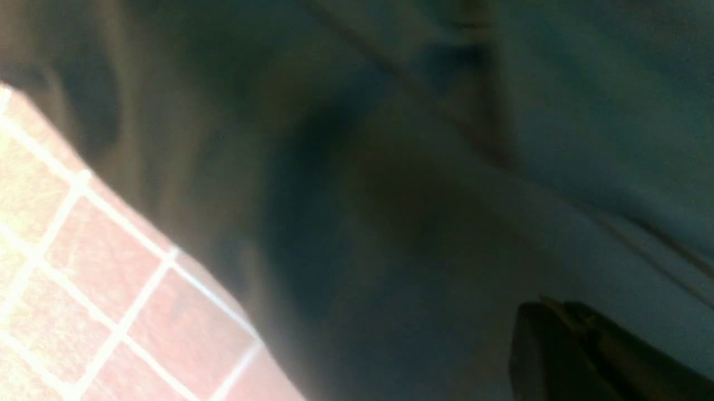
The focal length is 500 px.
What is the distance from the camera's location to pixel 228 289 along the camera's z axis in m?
0.188

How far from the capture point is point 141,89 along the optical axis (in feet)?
0.618

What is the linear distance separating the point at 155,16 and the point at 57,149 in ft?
0.221

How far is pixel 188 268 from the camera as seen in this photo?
0.635ft

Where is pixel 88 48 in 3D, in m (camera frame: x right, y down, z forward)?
(-0.107, -0.062, 0.195)

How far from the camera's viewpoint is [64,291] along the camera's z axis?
206mm

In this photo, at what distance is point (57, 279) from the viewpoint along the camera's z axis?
20.6cm

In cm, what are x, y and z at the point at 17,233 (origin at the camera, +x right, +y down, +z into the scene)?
(-14.4, 1.0, 20.9)

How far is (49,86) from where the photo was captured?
0.652ft

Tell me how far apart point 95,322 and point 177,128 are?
0.284 feet

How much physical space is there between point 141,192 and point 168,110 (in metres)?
0.033

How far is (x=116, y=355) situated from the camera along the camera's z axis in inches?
7.97

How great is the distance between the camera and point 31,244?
0.682ft

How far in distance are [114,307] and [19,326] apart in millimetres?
47

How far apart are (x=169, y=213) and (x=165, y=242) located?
0.042 ft

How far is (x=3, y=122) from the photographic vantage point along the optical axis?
0.208 meters

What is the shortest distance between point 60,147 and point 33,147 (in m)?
0.013

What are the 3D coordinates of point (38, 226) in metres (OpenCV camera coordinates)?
(-0.134, 0.007, 0.207)
